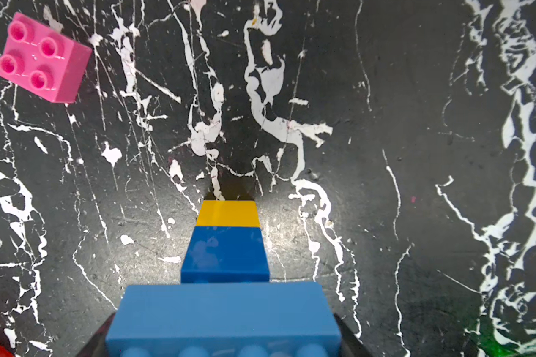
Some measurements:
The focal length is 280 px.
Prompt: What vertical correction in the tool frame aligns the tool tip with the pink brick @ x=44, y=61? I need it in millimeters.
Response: 66 mm up

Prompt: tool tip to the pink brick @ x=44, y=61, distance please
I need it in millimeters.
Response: 147 mm

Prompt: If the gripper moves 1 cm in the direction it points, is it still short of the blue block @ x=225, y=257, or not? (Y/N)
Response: Y

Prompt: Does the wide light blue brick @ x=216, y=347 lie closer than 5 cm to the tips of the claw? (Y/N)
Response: Y

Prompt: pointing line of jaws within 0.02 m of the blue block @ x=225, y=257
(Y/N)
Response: Y

